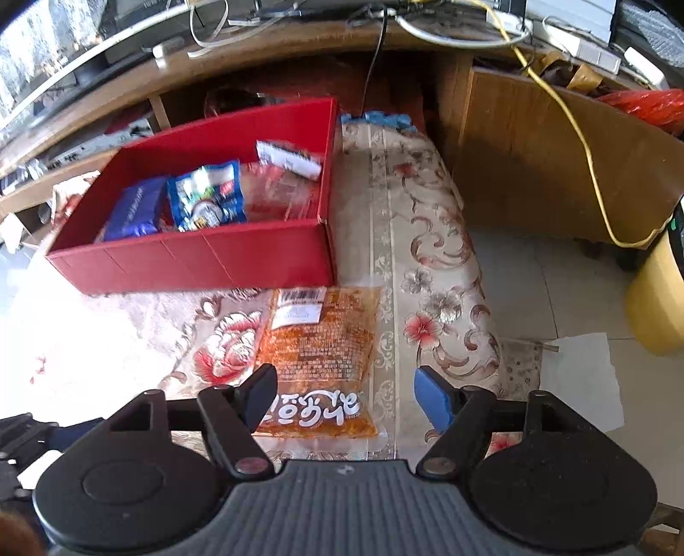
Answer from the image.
point (345, 23) distance from lens:
28.1 cm
d(point (246, 63), point (345, 23)):
13.1 cm
distance from camera to point (187, 220):
23.2 cm
shallower of point (372, 373) and point (246, 63):
point (372, 373)
point (317, 175) depth estimate:
25.2 cm
point (265, 206) depth from viewpoint:
22.7 cm
camera depth of point (355, 25):
27.1 cm
line length point (187, 220) to point (317, 175):
11.4 cm
